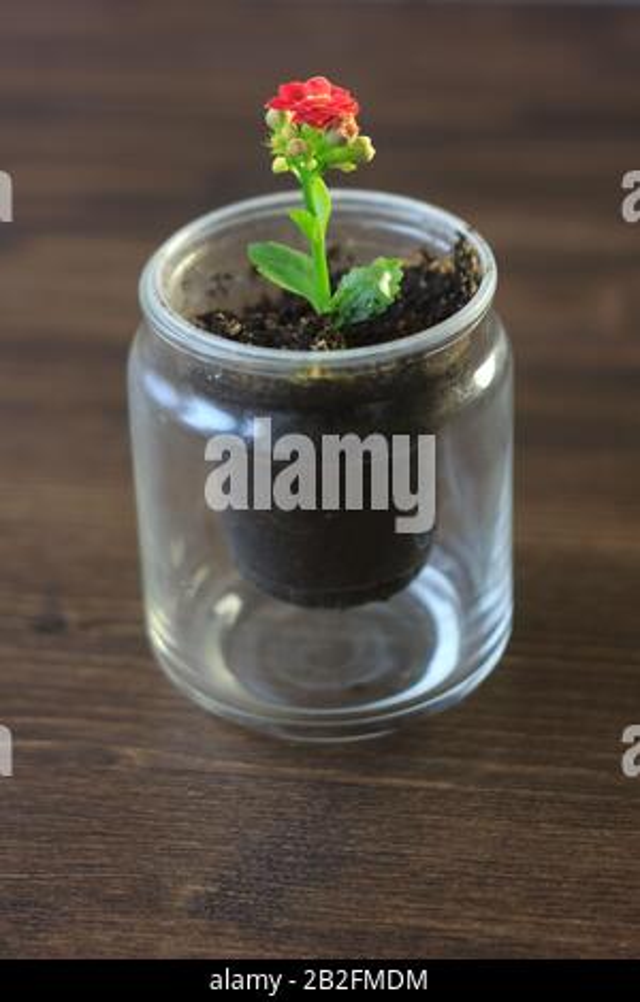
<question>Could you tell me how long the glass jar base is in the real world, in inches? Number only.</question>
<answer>3.4</answer>
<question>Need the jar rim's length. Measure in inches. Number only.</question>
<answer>3.3</answer>
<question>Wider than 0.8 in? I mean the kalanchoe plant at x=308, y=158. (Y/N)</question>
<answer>Y.</answer>
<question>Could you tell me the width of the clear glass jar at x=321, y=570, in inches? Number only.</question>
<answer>3.6</answer>
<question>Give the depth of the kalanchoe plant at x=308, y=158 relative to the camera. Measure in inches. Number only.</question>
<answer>21.2</answer>
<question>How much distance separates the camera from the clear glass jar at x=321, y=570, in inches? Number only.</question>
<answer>22.9</answer>
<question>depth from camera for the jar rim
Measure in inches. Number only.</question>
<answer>21.4</answer>
